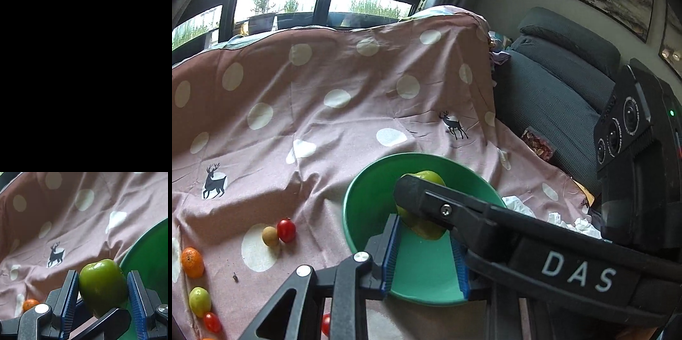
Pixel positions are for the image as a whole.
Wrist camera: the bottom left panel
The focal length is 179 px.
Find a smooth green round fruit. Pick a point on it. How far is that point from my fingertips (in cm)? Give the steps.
Where the fingertips would meet: pixel (106, 278), depth ≈ 12.9 cm
Smooth green round fruit: pixel (102, 287), depth ≈ 10.5 cm
Ahead = object depth - fingertip depth = 10.5 - 12.9 = -2.4 cm
Right of the fingertips ≈ -0.2 cm
Down from the fingertips ≈ -0.2 cm
Distance = √(ahead² + right² + down²) = √((-2.4)² + (-0.2)² + (-0.2)²) = 2.4 cm
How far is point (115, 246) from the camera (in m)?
0.32
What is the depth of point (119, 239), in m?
0.32
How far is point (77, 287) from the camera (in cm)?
10.8
